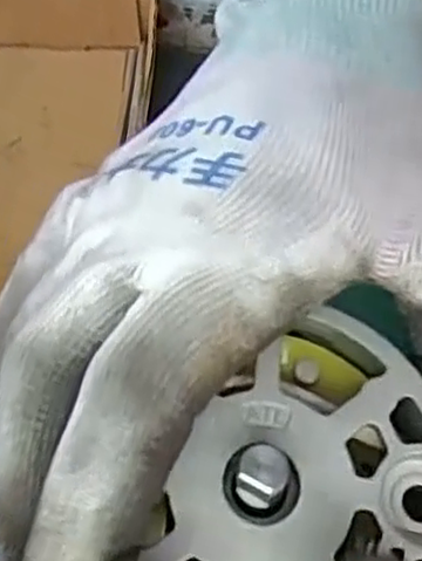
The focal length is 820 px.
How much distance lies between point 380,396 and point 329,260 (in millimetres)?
30

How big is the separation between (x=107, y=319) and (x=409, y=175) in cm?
7.3

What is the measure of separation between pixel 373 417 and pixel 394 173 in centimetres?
5.2

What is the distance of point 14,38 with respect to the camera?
1.738 ft

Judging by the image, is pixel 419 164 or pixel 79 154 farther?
pixel 79 154

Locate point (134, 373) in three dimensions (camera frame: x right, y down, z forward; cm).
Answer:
(-1.4, 1.6, 15.0)

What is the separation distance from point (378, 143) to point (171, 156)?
45 mm

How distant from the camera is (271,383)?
177 mm

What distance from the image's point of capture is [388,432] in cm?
17.3

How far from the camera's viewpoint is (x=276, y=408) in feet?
0.573

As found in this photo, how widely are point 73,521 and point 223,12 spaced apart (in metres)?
0.135

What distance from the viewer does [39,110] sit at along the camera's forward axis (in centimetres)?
51.2

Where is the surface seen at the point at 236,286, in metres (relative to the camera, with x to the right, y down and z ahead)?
(0.005, 0.001, 0.158)

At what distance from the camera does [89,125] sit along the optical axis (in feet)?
1.668

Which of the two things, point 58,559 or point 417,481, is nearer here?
point 58,559

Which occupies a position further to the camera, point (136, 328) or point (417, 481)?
point (417, 481)

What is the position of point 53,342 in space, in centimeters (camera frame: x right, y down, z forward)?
(-3.2, 1.2, 16.6)

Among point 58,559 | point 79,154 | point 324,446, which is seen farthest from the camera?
point 79,154

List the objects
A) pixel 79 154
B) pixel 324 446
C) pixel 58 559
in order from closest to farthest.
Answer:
pixel 58 559 < pixel 324 446 < pixel 79 154

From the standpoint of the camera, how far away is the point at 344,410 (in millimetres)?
174

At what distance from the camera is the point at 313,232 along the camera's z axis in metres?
0.166

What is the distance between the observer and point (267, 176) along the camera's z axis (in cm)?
16.7

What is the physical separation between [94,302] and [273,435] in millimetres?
46
